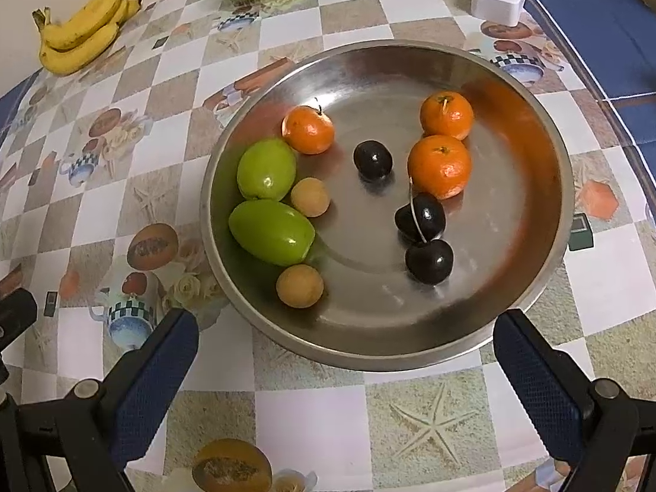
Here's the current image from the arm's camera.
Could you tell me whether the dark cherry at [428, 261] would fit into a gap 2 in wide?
Yep
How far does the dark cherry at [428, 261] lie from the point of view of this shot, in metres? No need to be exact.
0.19 m
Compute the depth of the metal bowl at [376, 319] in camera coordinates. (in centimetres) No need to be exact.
20 cm
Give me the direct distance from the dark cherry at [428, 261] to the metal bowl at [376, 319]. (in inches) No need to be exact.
2 in
